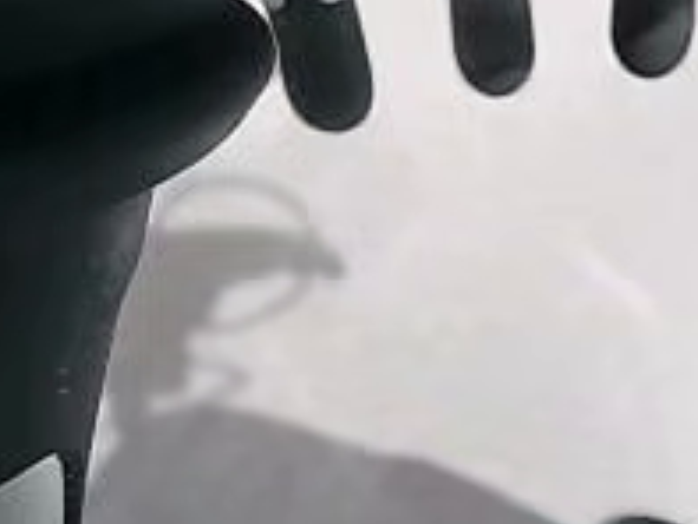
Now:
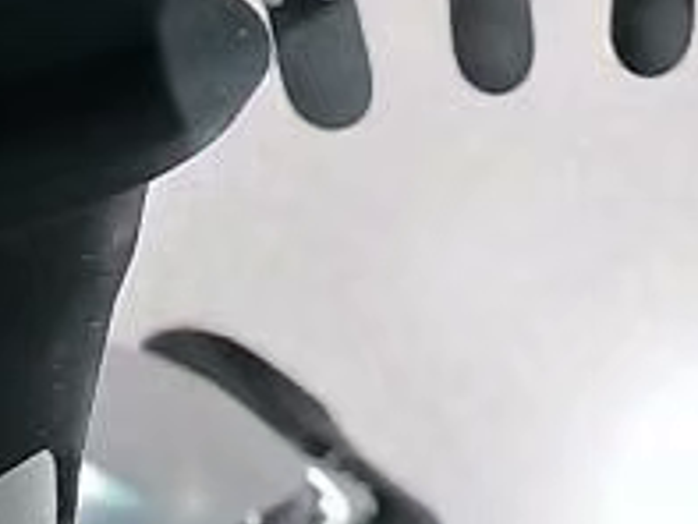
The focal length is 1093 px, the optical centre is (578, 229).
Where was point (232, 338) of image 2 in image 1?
[697, 515]
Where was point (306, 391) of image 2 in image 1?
out of view
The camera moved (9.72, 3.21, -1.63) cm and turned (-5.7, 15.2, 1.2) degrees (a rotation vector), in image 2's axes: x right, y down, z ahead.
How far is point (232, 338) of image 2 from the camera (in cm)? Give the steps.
Match in image 1: (697, 515)
Lens distortion: small
With the camera's turn undone = (697, 515) rotated by (5.7, -15.2, -1.2) degrees = (410, 403)
Shift in x = 410 − 232 = 178 px
Pixels from centre = 410 − 578 = -168 px
Depth = (focal length × move right − pixels from centre × move ahead) / shift = (1093 × 9.72 − (-168) × (-1.63)) / 178 = (10623.96 − 273.84) / 178 = 10350.12 / 178 = 58.1 cm
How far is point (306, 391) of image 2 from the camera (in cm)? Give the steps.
Match in image 1: out of view, so can't triangulate
Depth by eye ≈ 57.8 cm
